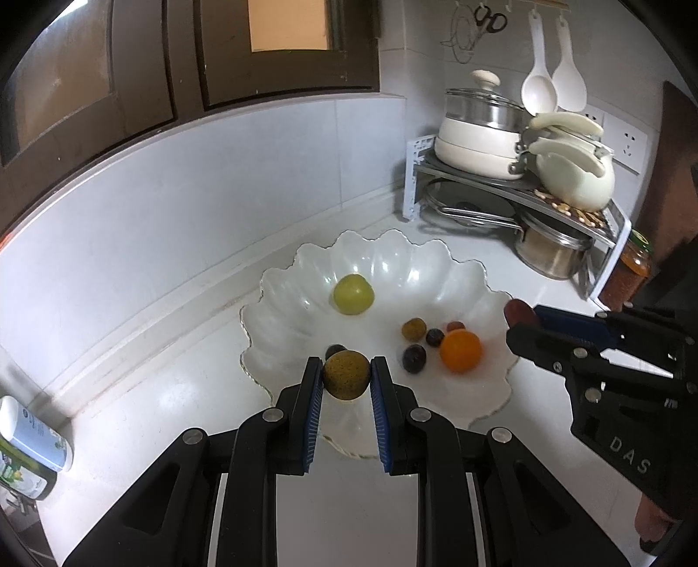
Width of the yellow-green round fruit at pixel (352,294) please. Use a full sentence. A gripper closing on the yellow-green round fruit at pixel (352,294) needs an opening of about 2 inches.
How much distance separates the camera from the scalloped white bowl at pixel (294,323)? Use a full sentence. The scalloped white bowl at pixel (294,323) sits 12 inches from the camera.
